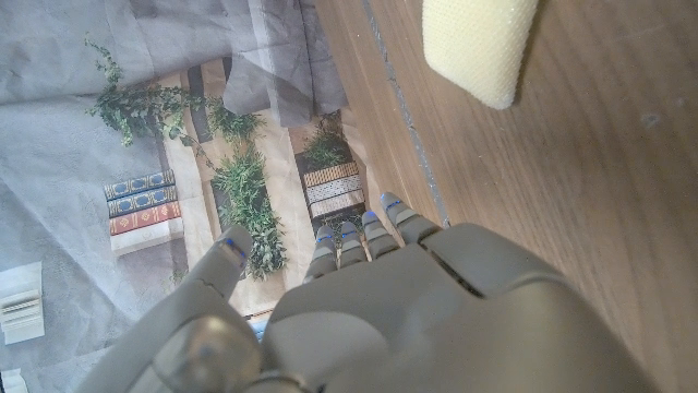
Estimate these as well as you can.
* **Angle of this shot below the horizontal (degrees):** 6
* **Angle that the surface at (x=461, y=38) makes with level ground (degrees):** 3
